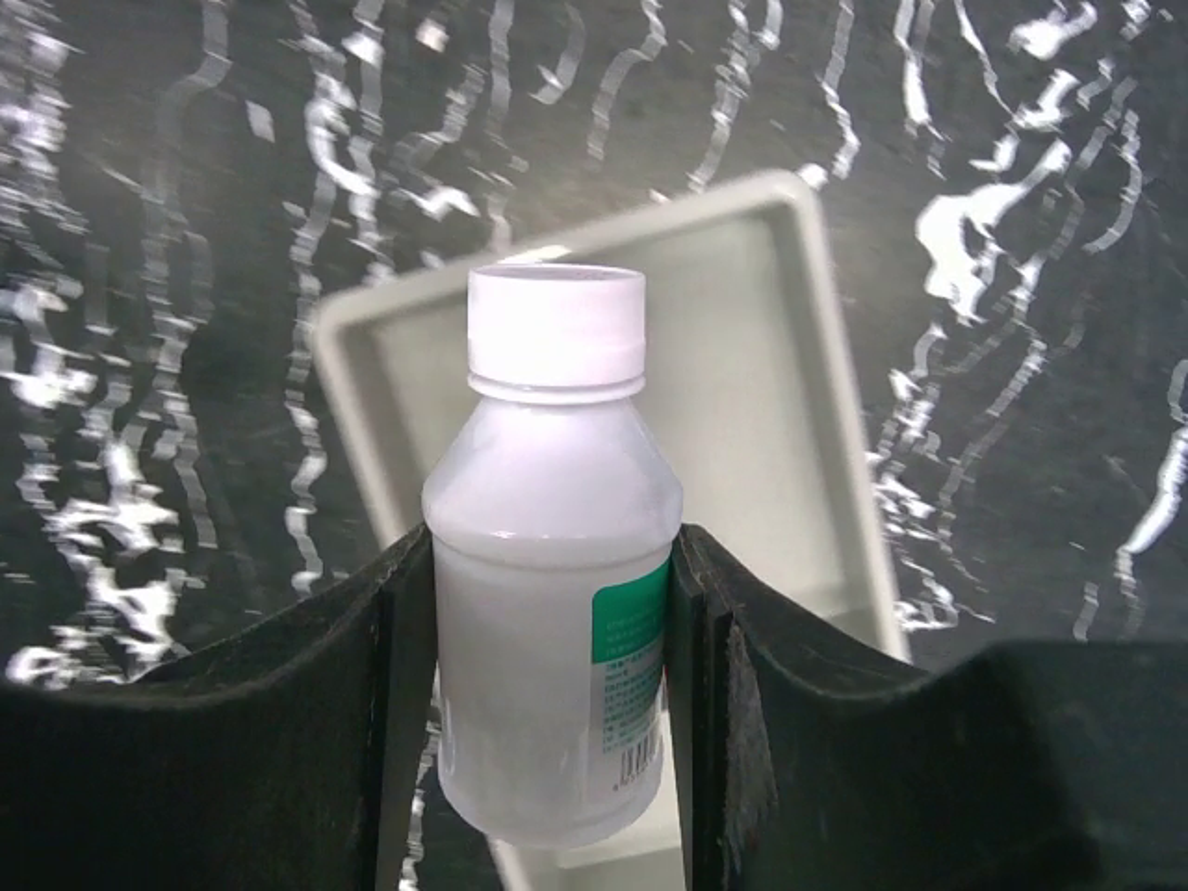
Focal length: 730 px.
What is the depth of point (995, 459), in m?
0.241
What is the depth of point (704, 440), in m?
0.242
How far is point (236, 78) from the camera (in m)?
0.221
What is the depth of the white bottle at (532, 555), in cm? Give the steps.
Actual size ≈ 3.9 cm
Endpoints: (435, 555), (669, 555)
Size in the image = 669 − 435 = 234 px
Distance from the camera = focal length × actual size ÷ size in the image = 730 × 3.9 ÷ 234 = 12.2 cm
